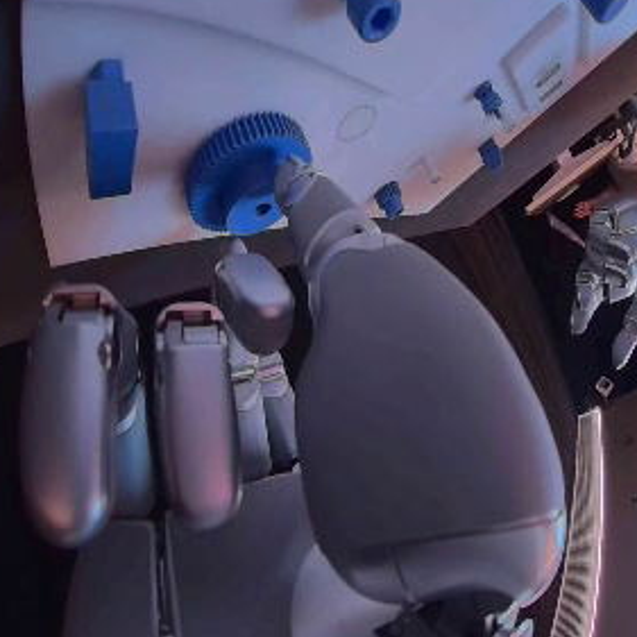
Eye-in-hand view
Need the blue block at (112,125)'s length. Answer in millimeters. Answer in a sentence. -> A ruler laid along the blue block at (112,125) would read about 32 mm.
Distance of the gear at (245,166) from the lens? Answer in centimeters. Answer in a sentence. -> From the lens, the gear at (245,166) is about 12.1 cm away.
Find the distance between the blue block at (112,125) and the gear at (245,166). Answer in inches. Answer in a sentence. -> Measured point to point, the blue block at (112,125) and the gear at (245,166) are 2.6 in apart.
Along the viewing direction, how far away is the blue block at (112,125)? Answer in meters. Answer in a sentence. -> Measured from the camera, the blue block at (112,125) is 0.060 m away.
